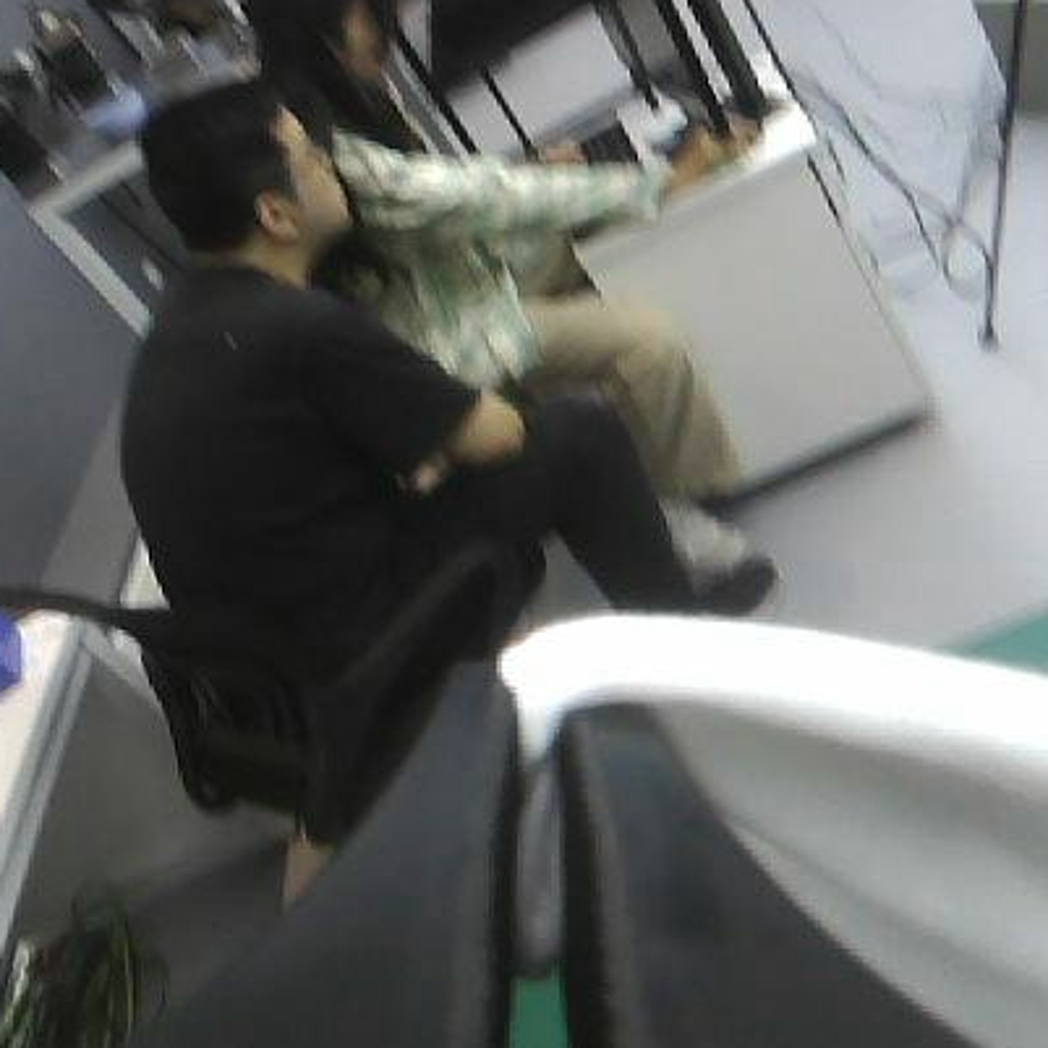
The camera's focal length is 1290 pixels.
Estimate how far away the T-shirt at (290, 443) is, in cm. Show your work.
Real span ≈ 44.6 cm
Edges: (214, 605), (355, 308)
Span in pixels = √((355 - 214)² + (605 - 308)²) = 329 px
Depth = focal length × real span / span in pixels = 1290 × 44.6 / 329 = 174.9 cm
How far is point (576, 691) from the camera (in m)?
0.107
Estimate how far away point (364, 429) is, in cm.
161.5
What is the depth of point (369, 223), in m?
2.021
